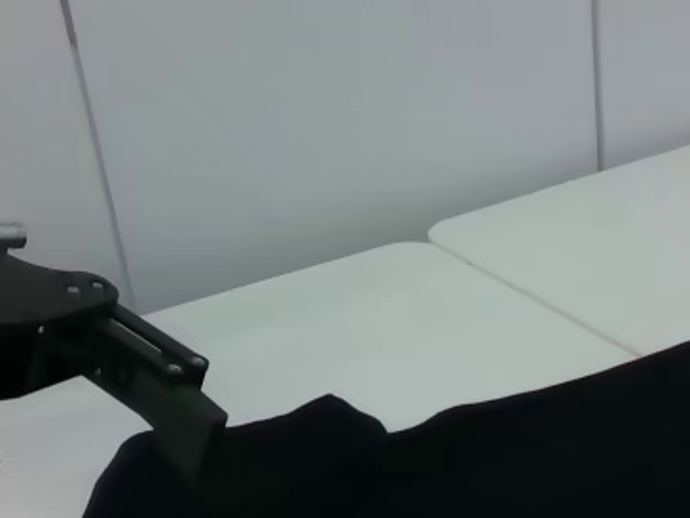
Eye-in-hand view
Give me the depth of point (249,492). Give it in mm. Leave out the unit.
Answer:
559
Which is farther away in this picture, point (488,190) or point (539,492)?
Answer:
point (488,190)
Kindly provide the distance between point (671,162) and point (249,492). Give it in mm. Leave out the unit.
Answer:
520
What's the distance from my viewpoint to point (486,462) in mm? Leave out the unit.
Answer:
558
What is the depth value of point (326,306) in mm? Leave out the unit.
Answer:
765
